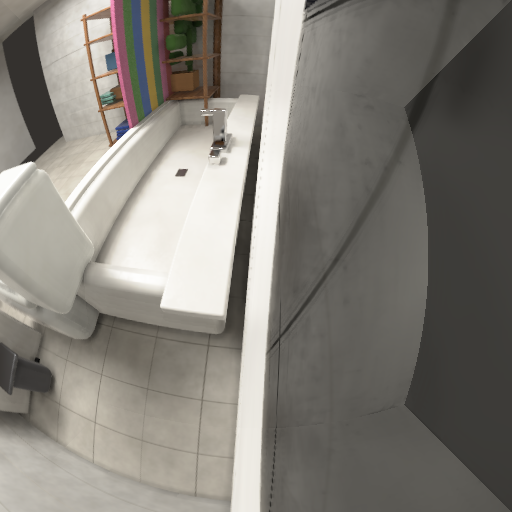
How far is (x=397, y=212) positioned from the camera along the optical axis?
3.70 inches

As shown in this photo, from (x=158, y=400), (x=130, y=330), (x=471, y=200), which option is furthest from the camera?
(x=130, y=330)

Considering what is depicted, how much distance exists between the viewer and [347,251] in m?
0.154

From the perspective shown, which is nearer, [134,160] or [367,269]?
[367,269]

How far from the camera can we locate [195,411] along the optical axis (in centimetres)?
87.3

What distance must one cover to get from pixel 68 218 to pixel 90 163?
224.2 cm

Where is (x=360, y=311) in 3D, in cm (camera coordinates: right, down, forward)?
(6.6, 3.5, 12.5)

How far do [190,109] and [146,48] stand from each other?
2.912 ft

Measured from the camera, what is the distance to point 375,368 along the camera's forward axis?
95 mm

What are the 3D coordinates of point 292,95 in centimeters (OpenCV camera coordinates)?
(9.7, -42.5, 46.9)

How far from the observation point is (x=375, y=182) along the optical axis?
0.116 meters

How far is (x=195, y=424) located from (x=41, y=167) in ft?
13.069

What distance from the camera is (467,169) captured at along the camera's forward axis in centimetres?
4.7

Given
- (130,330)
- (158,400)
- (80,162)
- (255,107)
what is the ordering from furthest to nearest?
(80,162), (255,107), (130,330), (158,400)

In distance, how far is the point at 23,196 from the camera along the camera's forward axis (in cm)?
35.5

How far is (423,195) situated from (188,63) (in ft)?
8.609

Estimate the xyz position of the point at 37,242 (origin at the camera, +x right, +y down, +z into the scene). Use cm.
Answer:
(-66.9, -4.1, 43.4)

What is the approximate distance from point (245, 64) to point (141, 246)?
2353 mm

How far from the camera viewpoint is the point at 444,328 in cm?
5.6

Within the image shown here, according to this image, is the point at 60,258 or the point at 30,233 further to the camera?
the point at 60,258

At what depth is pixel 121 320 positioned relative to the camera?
1.093 meters

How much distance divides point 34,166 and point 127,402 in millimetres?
1143
